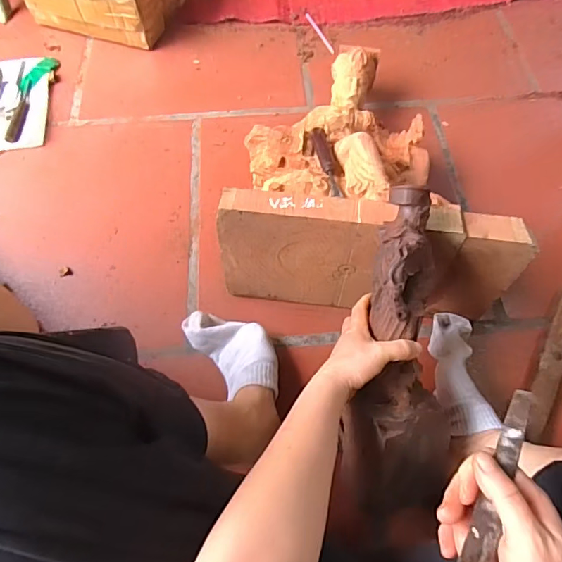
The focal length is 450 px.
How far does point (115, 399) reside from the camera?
1.116 feet

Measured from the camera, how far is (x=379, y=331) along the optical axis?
527 millimetres

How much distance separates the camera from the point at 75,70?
1005 mm

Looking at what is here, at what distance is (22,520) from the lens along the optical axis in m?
0.273

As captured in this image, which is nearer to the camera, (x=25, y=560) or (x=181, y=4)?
(x=25, y=560)

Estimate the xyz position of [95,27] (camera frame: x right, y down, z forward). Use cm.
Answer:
(-43.2, -59.0, 100.2)

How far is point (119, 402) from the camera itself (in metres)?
0.342

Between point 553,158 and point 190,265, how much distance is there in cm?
74.9

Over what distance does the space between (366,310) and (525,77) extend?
80.8cm

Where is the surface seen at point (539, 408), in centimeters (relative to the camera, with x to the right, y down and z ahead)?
(36.6, 17.7, 64.7)

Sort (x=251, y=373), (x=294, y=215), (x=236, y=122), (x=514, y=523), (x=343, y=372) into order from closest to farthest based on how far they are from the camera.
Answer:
(x=514, y=523)
(x=343, y=372)
(x=294, y=215)
(x=251, y=373)
(x=236, y=122)

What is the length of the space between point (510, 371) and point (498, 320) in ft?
0.299

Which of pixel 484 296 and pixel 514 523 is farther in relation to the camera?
pixel 484 296

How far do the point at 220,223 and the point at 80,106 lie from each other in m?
0.593

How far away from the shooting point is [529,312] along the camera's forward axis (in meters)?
0.802

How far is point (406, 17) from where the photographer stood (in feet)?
3.531

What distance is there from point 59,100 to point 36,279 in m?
0.434

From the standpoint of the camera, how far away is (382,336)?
523 millimetres

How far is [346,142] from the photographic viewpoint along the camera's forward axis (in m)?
0.693

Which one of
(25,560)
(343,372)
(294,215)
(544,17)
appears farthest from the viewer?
(544,17)

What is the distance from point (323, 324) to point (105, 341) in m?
0.437

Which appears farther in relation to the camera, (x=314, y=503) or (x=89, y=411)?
(x=314, y=503)

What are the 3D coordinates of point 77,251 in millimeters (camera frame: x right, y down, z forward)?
(-366, -55, 810)
